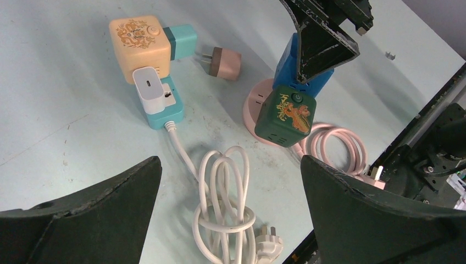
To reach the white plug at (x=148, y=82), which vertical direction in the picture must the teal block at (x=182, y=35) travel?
down

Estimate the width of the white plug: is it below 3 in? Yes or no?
yes

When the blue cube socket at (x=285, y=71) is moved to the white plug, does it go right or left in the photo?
left

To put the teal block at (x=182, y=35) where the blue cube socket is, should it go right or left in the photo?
right

